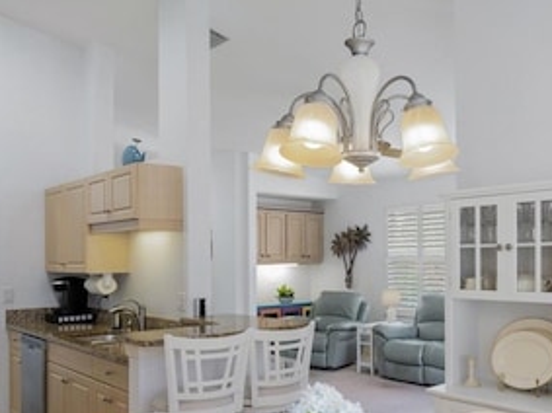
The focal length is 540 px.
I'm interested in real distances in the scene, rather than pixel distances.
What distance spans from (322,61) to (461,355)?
2869 mm

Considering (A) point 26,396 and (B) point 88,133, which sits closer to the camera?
(A) point 26,396

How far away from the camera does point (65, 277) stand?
5.38 m

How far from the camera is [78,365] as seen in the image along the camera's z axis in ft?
12.6

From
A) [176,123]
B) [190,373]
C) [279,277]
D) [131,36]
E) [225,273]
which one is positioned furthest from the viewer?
[279,277]

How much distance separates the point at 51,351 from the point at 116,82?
2934mm

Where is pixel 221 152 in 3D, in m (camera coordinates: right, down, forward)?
(-0.68, -0.71, 7.87)

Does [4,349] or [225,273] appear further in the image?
[225,273]

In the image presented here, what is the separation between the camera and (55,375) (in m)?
4.17

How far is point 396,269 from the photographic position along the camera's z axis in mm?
7924

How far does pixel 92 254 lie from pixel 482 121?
3.23 meters

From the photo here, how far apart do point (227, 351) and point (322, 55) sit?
263cm

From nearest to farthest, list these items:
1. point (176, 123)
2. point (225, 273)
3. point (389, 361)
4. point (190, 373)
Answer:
point (190, 373) < point (176, 123) < point (389, 361) < point (225, 273)

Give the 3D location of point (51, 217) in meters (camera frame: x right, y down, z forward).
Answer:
(-1.92, 0.13, 5.27)

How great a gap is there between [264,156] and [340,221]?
6.61m

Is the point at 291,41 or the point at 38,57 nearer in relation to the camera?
the point at 291,41

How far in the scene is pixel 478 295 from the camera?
8.10 ft

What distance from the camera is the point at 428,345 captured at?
596 cm

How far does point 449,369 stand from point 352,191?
622cm

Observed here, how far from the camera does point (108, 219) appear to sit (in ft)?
14.0

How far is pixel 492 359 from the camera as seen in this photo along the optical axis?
252 centimetres

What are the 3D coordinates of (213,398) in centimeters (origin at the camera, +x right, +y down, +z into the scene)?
(-32, 105, 298)

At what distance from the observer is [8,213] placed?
206 inches
